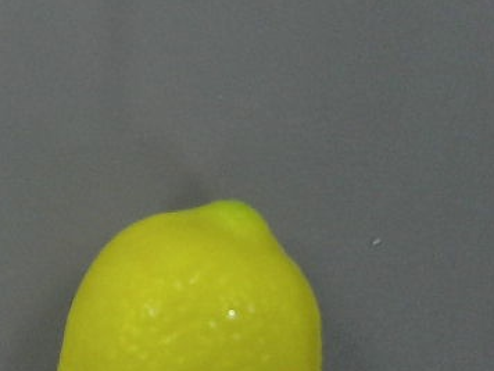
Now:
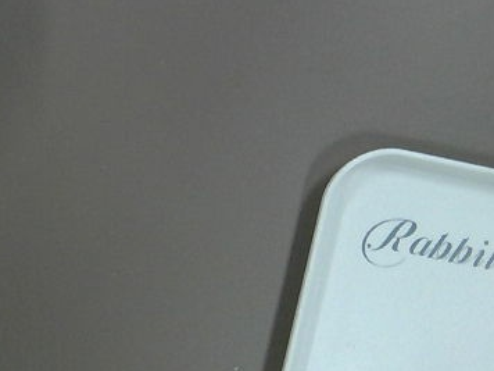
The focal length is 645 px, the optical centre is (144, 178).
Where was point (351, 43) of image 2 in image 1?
out of view
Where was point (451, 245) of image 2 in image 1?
out of view
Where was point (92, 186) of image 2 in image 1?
out of view
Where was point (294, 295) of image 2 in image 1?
out of view
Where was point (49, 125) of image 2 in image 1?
out of view
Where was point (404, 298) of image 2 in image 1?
out of view
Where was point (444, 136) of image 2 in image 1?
out of view
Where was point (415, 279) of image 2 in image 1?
out of view
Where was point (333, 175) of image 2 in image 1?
out of view
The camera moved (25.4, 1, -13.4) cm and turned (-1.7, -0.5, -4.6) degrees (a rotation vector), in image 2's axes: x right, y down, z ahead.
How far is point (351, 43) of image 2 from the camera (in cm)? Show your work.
In image 1: out of view, so can't triangulate
Depth ≈ 33.5 cm
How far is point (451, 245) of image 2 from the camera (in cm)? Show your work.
In image 1: out of view, so can't triangulate
Depth ≈ 34.5 cm
